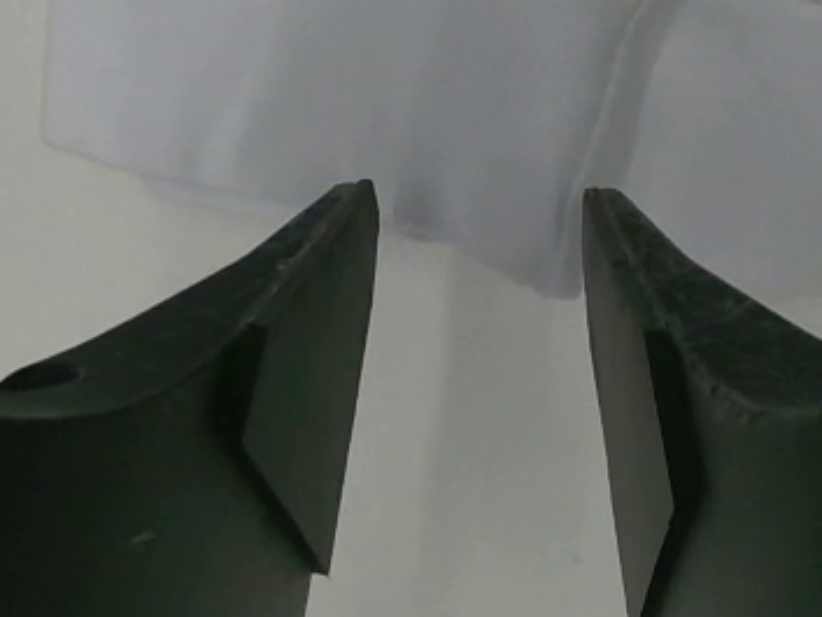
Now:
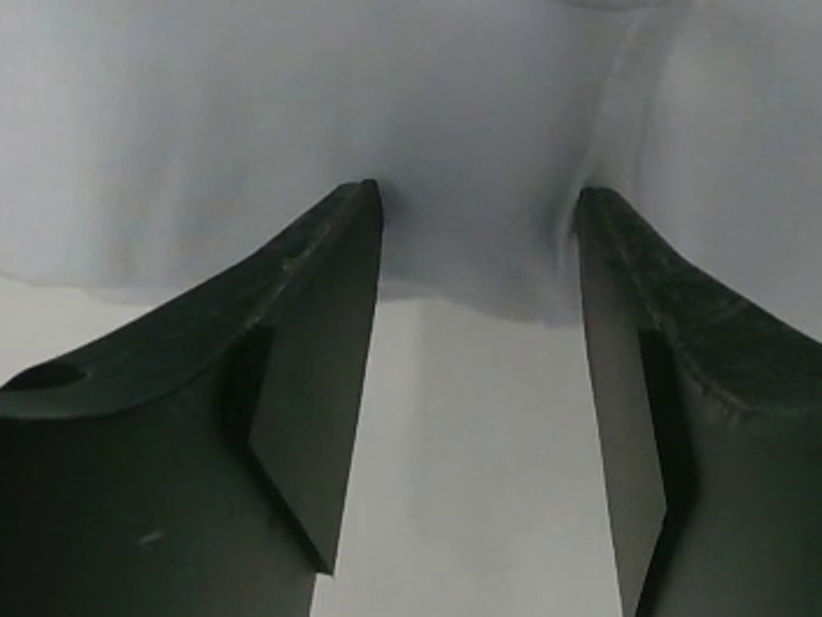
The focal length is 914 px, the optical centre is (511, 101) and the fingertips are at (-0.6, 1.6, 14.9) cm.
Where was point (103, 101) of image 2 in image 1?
[196, 27]
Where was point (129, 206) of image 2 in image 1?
[201, 122]
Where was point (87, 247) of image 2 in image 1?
[162, 144]
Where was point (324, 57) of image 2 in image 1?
[386, 11]
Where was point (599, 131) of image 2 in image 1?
[612, 92]
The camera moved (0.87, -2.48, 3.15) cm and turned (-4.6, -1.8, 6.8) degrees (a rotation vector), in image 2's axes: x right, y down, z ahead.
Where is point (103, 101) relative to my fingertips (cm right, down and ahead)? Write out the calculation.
In image 1: (196, 27)
Lens distortion: small
Corrected for the turn = (196, 27) rotated by (4.6, 1.8, -6.8) degrees = (214, -10)
Shift in x = 214 - 103 = 111 px
Pixels from centre = 214 - 511 = -297 px
Depth = (focal length * move right - pixels from centre * move ahead) / shift = (914 * 0.87 - (-297) * 3.15) / 111 = (795.18 - (-935.55)) / 111 = 1730.73 / 111 = 15.6 cm
Right of the camera = (x - centre x) * depth / focal length = (103 - 511) * 15.6 / 914 = -7.0 cm
Down from the camera = (y - centre y) * depth / focal length = (101 - 101) * 15.6 / 914 = 0.0 cm
Offset = (right, down, depth) - fingertips = (-7.0, 0.0, 15.6) - (-0.6, 1.6, 14.9) = (-6.4, -1.6, 0.7) cm
Between the fingers? no
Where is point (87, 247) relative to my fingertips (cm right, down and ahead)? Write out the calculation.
In image 1: (162, 144)
Lens distortion: small
Corrected for the turn = (162, 144) rotated by (4.6, 1.8, -6.8) degrees = (198, 109)
Shift in y = 109 - 247 = -138 px
Pixels from centre = 109 - 101 = 8 px
Depth = (focal length * move down - pixels from centre * move ahead) / shift = (914 * (-2.48) - 8 * 3.15) / (-138) = (-2266.72 - 25.2) / (-138) = -2291.92 / (-138) = 16.6 cm
Right of the camera = (x - centre x) * depth / focal length = (87 - 511) * 16.6 / 914 = -7.7 cm
Down from the camera = (y - centre y) * depth / focal length = (247 - 101) * 16.6 / 914 = 2.7 cm
Offset = (right, down, depth) - fingertips = (-7.7, 2.7, 16.6) - (-0.6, 1.6, 14.9) = (-7.1, 1.1, 1.7) cm
Between the fingers? no
